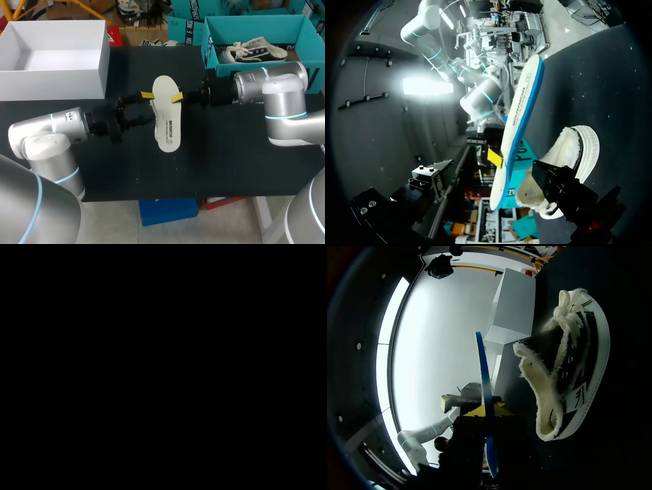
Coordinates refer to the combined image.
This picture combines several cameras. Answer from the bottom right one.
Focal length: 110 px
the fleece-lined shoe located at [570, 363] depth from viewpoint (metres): 0.09
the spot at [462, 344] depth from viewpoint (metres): 1.48
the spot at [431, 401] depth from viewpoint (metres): 1.49
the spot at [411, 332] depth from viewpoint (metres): 1.35
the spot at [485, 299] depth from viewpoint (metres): 1.42
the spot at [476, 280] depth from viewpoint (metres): 1.35
